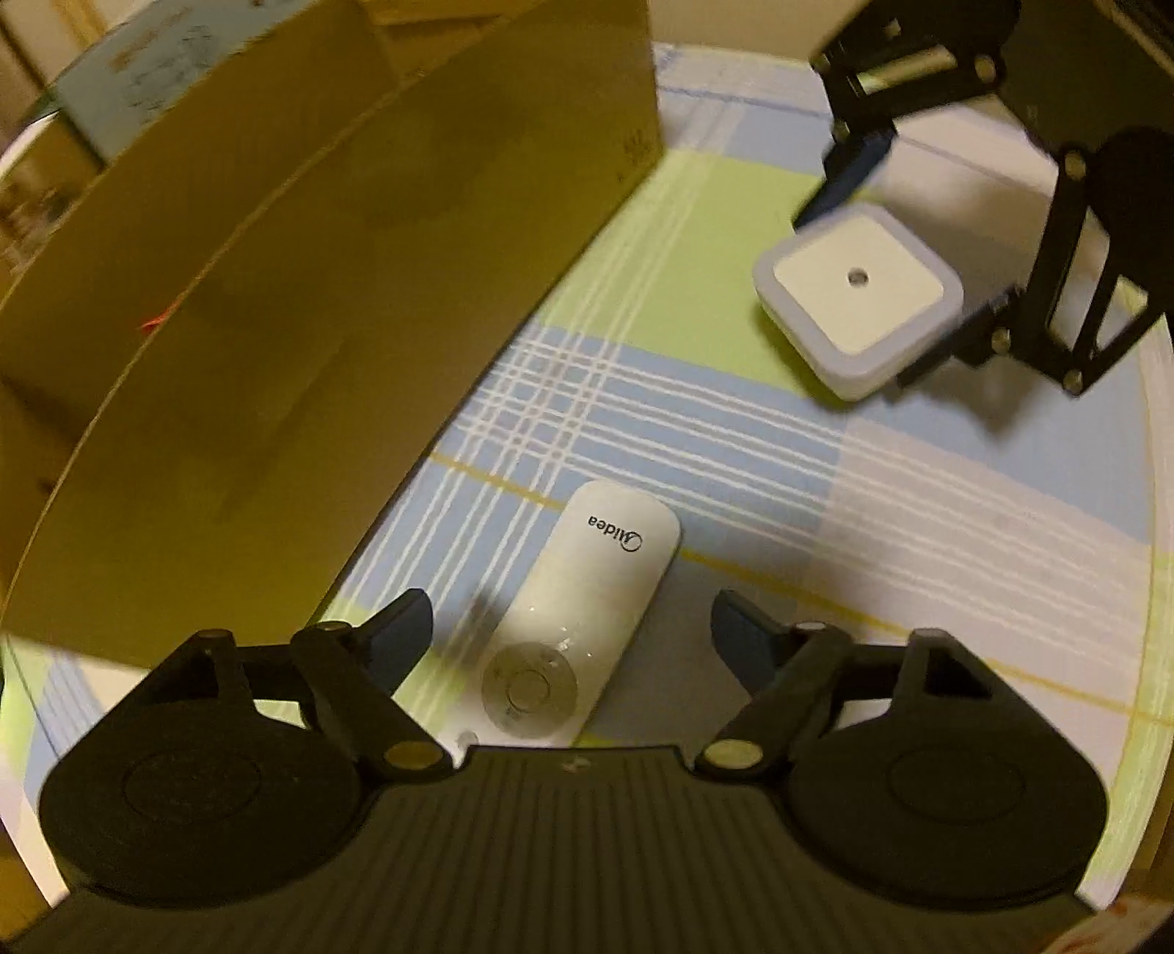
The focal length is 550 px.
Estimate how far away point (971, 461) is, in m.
0.173
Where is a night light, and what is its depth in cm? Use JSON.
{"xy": [858, 301], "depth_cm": 16.0}
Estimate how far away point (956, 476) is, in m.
0.172
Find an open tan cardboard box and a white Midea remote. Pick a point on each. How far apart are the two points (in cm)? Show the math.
Open tan cardboard box: at (331, 331), depth ≈ 14.4 cm
White Midea remote: at (588, 596), depth ≈ 17.1 cm
Offset in the image plane ≈ 11.0 cm
Depth offset = 17.1 - 14.4 = 2.7 cm
Straight-line distance = sqrt(offset in the image plane^2 + depth offset^2) = sqrt(11.0^2 + 2.7^2) = 11.3 cm
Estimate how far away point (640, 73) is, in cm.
20.4
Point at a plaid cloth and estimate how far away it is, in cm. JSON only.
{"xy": [733, 456], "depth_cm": 19.6}
